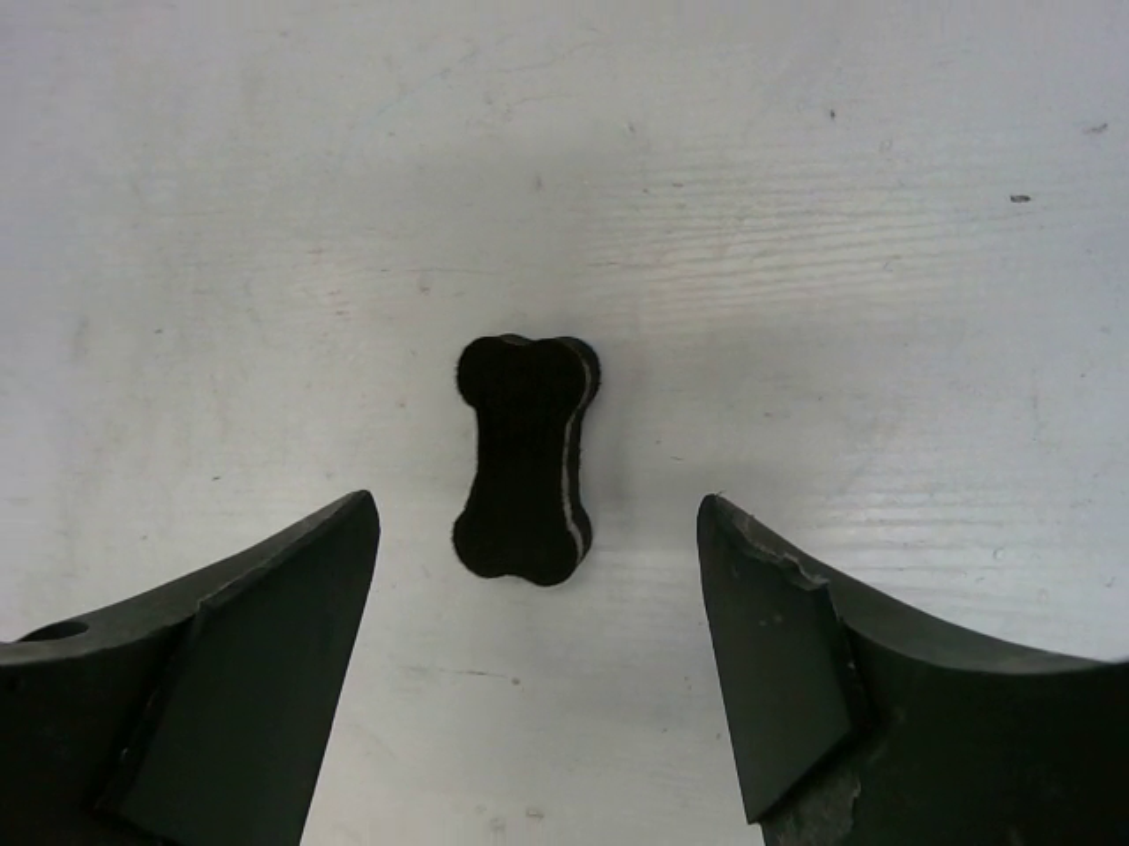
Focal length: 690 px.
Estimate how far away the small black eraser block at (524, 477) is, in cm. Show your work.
Actual size ≈ 6.9 cm
Endpoints: (521, 576), (529, 340)
Size in pixels = √((529 - 521)² + (576 - 340)²) = 236 px
Depth = focal length × actual size / size in pixels = 690 × 6.9 / 236 = 20.2 cm
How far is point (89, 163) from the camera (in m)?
0.243
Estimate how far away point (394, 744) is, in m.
0.247
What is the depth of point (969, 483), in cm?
18.6
